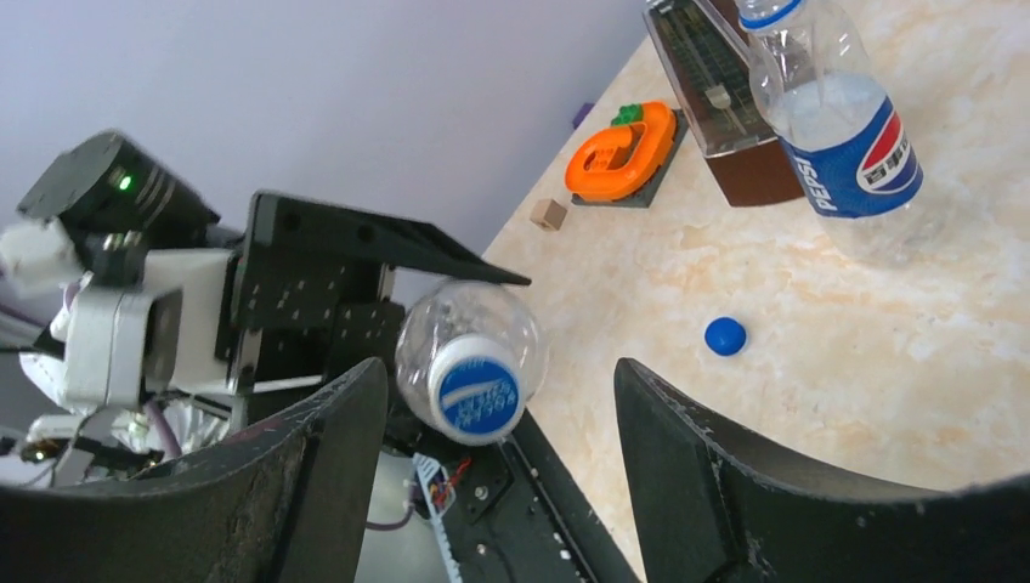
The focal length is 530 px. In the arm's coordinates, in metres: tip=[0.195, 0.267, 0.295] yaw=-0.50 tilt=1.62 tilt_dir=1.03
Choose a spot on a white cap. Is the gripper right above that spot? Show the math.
White cap: at (477, 401)
Where the gripper would land: (843, 581)
Error right in the image ≈ -0.017 m
Error up in the image ≈ -0.001 m
Image right, in the arm's axes = (cos(yaw), sin(yaw)) = (cos(-0.50), sin(-0.50)) = (0.878, -0.479)
Image up, in the arm's axes = (-sin(yaw), cos(yaw)) = (0.479, 0.878)
Move = error right × image right + error up × image up = -0.017 × (0.878, -0.479) + (-0.001) × (0.479, 0.878) = (-0.015, 0.007) m
Goal = tip + move = (0.195, 0.267) + (-0.015, 0.007) = (0.180, 0.274) m
Length of the move = √((-0.015)² + 0.007²) = 0.017 m
Lined up (within 0.02 m)? 0.017 < 0.02, so yes
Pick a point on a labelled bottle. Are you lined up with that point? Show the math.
Labelled bottle: at (824, 103)
Where the gripper would land: (843, 581)
Error right in the image ≈ 0.116 m, ignoring height (the point only appears left of the landing spot because of the viewpoint)
Error up in the image ≈ 0.163 m
Image right, in the arm's axes = (cos(yaw), sin(yaw)) = (cos(-0.50), sin(-0.50)) = (0.878, -0.479)
Image up, in the arm's axes = (-sin(yaw), cos(yaw)) = (0.479, 0.878)
Move = error right × image right + error up × image up = 0.116 × (0.878, -0.479) + 0.163 × (0.479, 0.878) = (0.180, 0.088) m
Goal = tip + move = (0.195, 0.267) + (0.180, 0.088) = (0.375, 0.355) m
Length of the move = √(0.180² + 0.088²) = 0.200 m
Lined up (within 0.02 m)? 0.200 ≥ 0.02, so no
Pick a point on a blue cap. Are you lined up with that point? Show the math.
Blue cap: at (724, 333)
Where the gripper would land: (843, 581)
Error right in the image ≈ -0.010 m
Error up in the image ≈ 0.178 m
Image right, in the arm's axes = (cos(yaw), sin(yaw)) = (cos(-0.50), sin(-0.50)) = (0.878, -0.479)
Image up, in the arm's axes = (-sin(yaw), cos(yaw)) = (0.479, 0.878)
Move = error right × image right + error up × image up = -0.010 × (0.878, -0.479) + 0.178 × (0.479, 0.878) = (0.076, 0.161) m
Goal = tip + move = (0.195, 0.267) + (0.076, 0.161) = (0.271, 0.428) m
Length of the move = √(0.076² + 0.161²) = 0.178 m
Lined up (within 0.02 m)? 0.178 ≥ 0.02, so no
